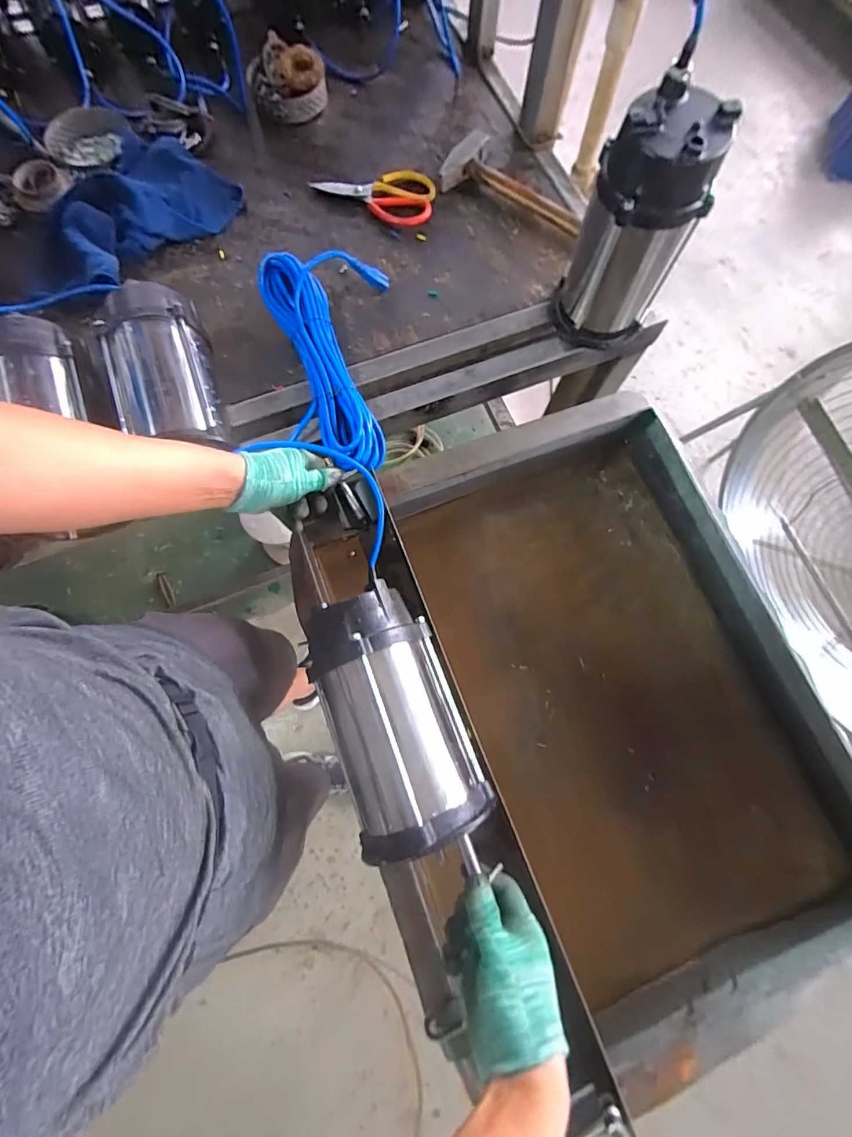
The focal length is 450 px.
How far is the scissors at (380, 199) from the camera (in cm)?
76.3
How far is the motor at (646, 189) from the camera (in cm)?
57.9
